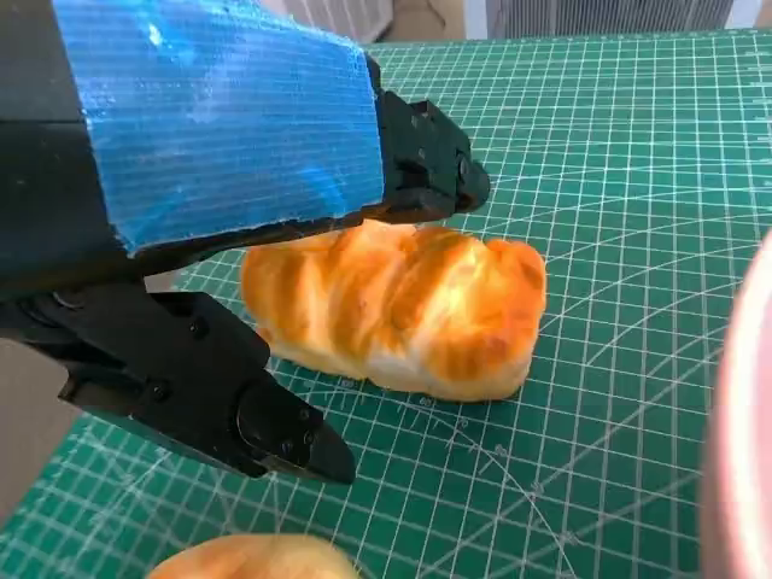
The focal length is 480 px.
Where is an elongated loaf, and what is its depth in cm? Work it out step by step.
Pixel: (398, 308)
Edge pixels: (240, 274), (538, 331)
Apparent span = √((538 - 240)² + (331 - 274)²) = 303 px
True span ≈ 10.7 cm
Depth = focal length × true span / apparent span = 480 × 10.7 / 303 = 17.0 cm
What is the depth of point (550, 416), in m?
0.161
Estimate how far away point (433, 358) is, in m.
0.153
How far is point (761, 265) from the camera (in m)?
0.073
